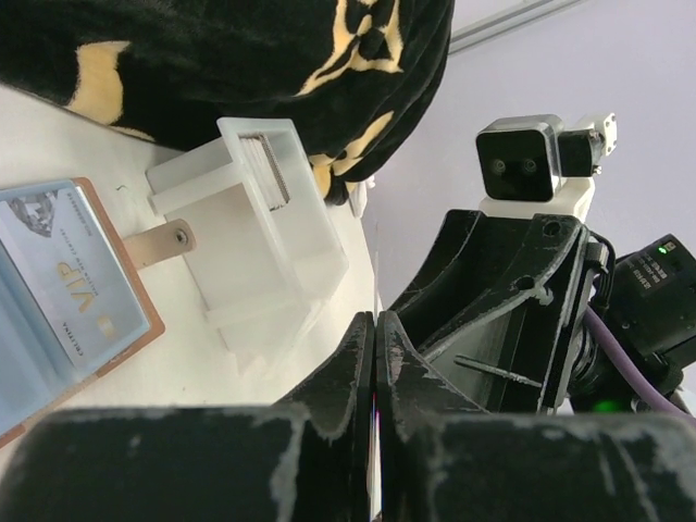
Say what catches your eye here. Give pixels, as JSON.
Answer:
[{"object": "clear tray", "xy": [262, 250]}]

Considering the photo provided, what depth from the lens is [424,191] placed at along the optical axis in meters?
0.836

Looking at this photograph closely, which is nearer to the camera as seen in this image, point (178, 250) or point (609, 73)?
point (178, 250)

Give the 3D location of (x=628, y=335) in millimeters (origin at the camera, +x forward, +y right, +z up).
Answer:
(250, 157, -42)

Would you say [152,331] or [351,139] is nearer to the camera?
[152,331]

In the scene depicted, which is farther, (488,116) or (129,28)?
(488,116)

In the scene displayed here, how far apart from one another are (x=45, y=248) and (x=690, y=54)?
875mm

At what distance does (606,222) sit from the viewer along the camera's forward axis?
2.346 ft

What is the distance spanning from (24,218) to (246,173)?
12.3cm

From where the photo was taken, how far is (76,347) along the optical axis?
0.239 meters

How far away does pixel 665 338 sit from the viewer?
0.244 meters

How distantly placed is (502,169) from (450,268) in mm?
72

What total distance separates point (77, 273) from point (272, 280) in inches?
4.67

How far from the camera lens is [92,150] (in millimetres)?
303

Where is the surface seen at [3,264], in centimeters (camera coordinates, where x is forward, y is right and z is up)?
(21.9, -15.3, -0.2)

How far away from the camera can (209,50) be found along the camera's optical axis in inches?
12.85

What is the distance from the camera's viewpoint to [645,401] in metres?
0.257

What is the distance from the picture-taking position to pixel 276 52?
0.347 metres
